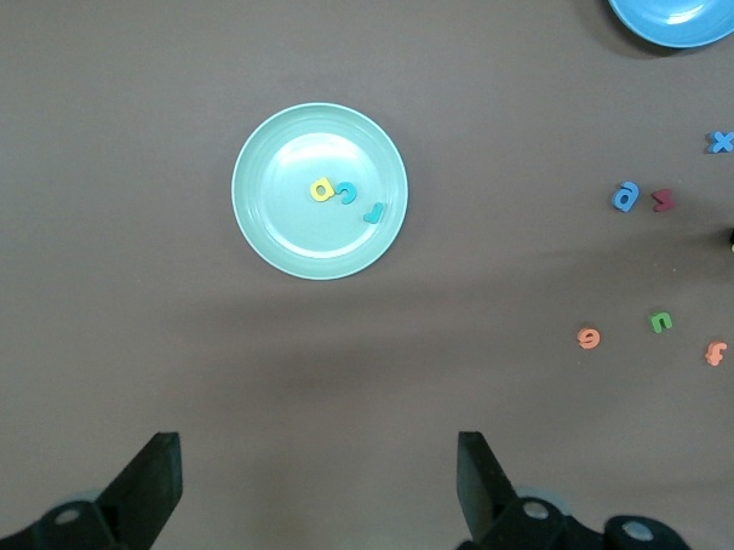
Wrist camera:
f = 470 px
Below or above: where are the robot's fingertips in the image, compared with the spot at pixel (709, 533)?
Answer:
above
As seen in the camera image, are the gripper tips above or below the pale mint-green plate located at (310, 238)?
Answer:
below
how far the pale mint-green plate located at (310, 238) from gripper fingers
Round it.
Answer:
~40 centimetres
